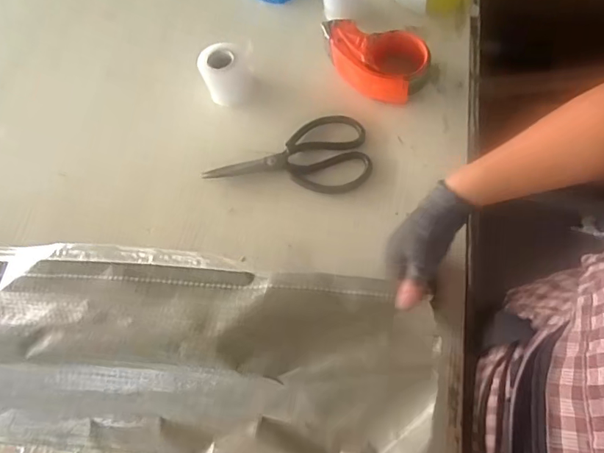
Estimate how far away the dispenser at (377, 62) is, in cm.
69.2
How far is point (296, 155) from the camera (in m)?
0.632
